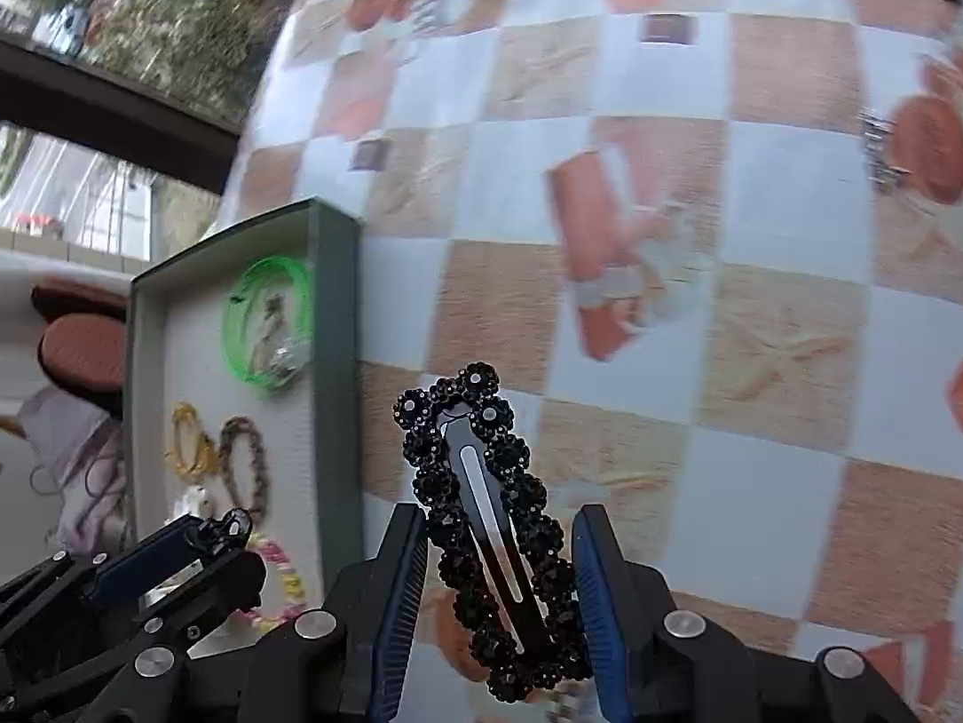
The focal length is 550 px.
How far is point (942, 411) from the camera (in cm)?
15.7
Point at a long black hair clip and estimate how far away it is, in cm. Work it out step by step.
Location: (489, 522)
Edges: (441, 554), (545, 515)
Size in the image = √((545 - 441)² + (554 - 515)²) = 111 px
Physical size ≈ 2.5 cm
Distance from the camera = focal length · physical size / size in the image = 550 · 2.5 / 111 = 12.4 cm
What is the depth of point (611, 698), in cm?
7.1
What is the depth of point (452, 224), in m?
0.263
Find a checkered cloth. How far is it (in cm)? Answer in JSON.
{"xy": [607, 186], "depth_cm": 22.8}
